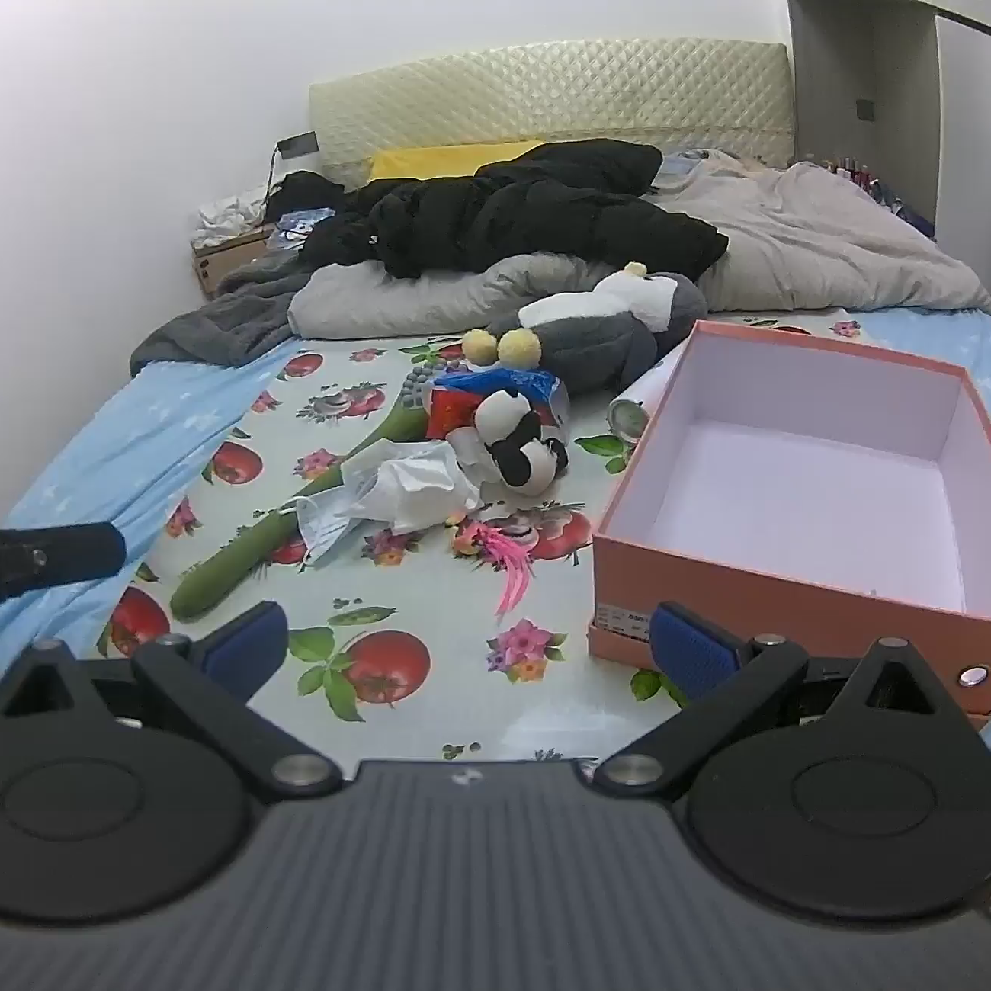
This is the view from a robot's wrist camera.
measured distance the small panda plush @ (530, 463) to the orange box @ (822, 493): 294 mm.
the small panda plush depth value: 526 mm.
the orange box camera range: 475 mm.
